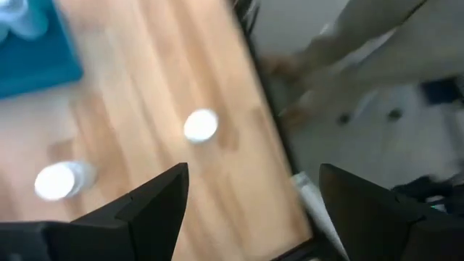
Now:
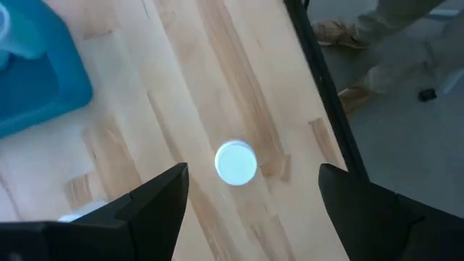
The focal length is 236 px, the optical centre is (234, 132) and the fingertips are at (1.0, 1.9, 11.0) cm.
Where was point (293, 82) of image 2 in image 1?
[241, 80]
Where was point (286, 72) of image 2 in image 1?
[237, 73]
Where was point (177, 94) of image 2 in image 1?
[155, 79]
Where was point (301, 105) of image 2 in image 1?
[246, 97]
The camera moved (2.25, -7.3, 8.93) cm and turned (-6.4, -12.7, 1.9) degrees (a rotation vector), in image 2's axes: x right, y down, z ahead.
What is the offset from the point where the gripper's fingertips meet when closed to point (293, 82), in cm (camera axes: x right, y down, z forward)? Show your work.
Same point in image 1: (241, 80)
Lens distortion: small
Without the rotation = (241, 80) rotated by (6.4, 12.7, -1.9) degrees = (293, 48)
Parallax in y = 48 − 82 = -34 px
Pixels from centre = 48 − 132 = -84 px
Depth = (focal length × move down − pixels from centre × move ahead) / parallax = (236 × (-7.3) − (-84) × 8.93) / (-34) = (-1722.8 − (-750.12)) / (-34) = -972.68 / (-34) = 28.6 cm
Right of the camera = (x − centre x) × depth / focal length = (293 − 234) × 28.6 / 236 = 7.2 cm
Down from the camera = (y − centre y) × depth / focal length = (82 − 132) × 28.6 / 236 = -6.1 cm
Offset = (right, down, depth) − fingertips = (7.2, -6.1, 28.6) − (1.0, 1.9, 11.0) = (6.2, -8.0, 17.6) cm
Would the fingertips close on that exact spot? no
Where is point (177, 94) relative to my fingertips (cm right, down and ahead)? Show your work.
Same point in image 1: (155, 79)
Lens distortion: small
Without the rotation = (155, 79) rotated by (6.4, 12.7, -1.9) degrees = (206, 56)
Parallax in y = 56 − 94 = -38 px
Pixels from centre = 56 − 132 = -76 px
Depth = (focal length × move down − pixels from centre × move ahead) / parallax = (236 × (-7.3) − (-76) × 8.93) / (-38) = (-1722.8 − (-678.68)) / (-38) = -1044.12 / (-38) = 27.5 cm
Right of the camera = (x − centre x) × depth / focal length = (177 − 234) × 27.5 / 236 = -6.6 cm
Down from the camera = (y − centre y) × depth / focal length = (94 − 132) × 27.5 / 236 = -4.4 cm
Offset = (right, down, depth) − fingertips = (-6.6, -4.4, 27.5) − (1.0, 1.9, 11.0) = (-7.6, -6.3, 16.5) cm
Would the fingertips close on that exact spot? no
